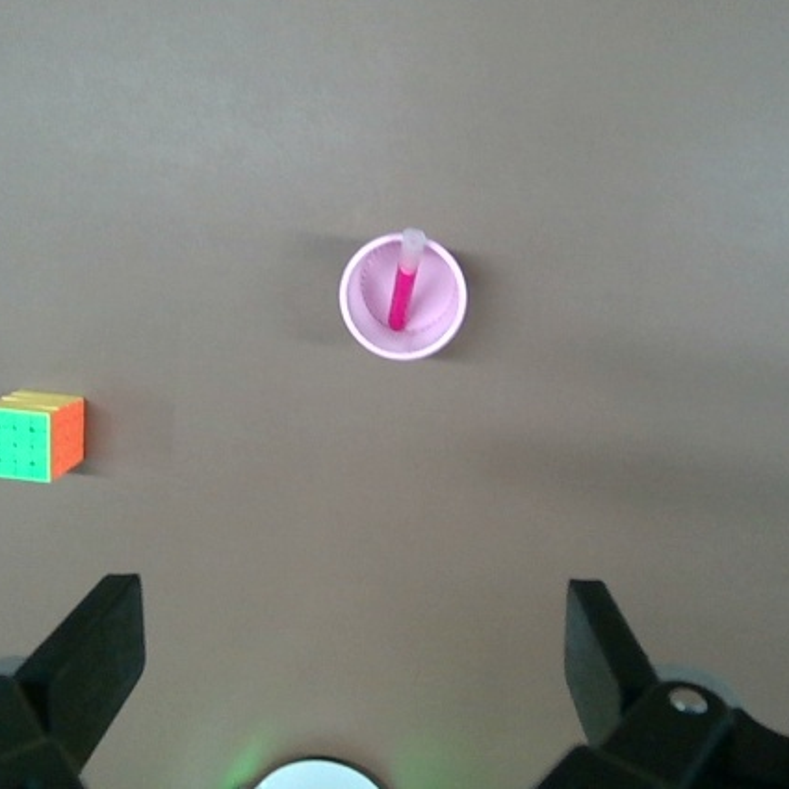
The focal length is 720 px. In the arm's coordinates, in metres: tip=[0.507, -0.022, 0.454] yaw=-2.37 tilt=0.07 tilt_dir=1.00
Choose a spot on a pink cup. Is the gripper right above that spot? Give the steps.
Pink cup: pixel (364, 325)
Going straight down, the gripper lands at: (427, 367)
Gap right in the picture ≈ -0.045 m
Gap up in the picture ≈ 0.041 m
Picture right, in the arm's axes = (cos(yaw), sin(yaw)) = (cos(-2.37), sin(-2.37)) = (-0.717, -0.697)
Picture up, in the arm's axes = (-sin(yaw), cos(yaw)) = (0.697, -0.717)
Move = gap right × picture right + gap up × picture up = -0.045 × (-0.717, -0.697) + 0.041 × (0.697, -0.717) = (0.061, 0.002) m
Target = tip + move = (0.507, -0.022) + (0.061, 0.002) = (0.568, -0.020) m
Distance to move = √(0.061² + 0.002²) = 0.061 m
Lined up (within 0.02 m)? 0.061 ≥ 0.02, so no
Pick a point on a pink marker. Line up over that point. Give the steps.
Pink marker: pixel (414, 236)
Going straight down, the gripper lands at: (427, 367)
Gap right in the picture ≈ -0.002 m
Gap up in the picture ≈ 0.105 m
Picture right, in the arm's axes = (cos(yaw), sin(yaw)) = (cos(-2.37), sin(-2.37)) = (-0.717, -0.697)
Picture up, in the arm's axes = (-sin(yaw), cos(yaw)) = (0.697, -0.717)
Move = gap right × picture right + gap up × picture up = -0.002 × (-0.717, -0.697) + 0.105 × (0.697, -0.717) = (0.075, -0.074) m
Target = tip + move = (0.507, -0.022) + (0.075, -0.074) = (0.582, -0.096) m
Distance to move = √(0.075² + (-0.074)²) = 0.105 m
Lined up before the move (within 0.02 m)? 0.105 ≥ 0.02, so no
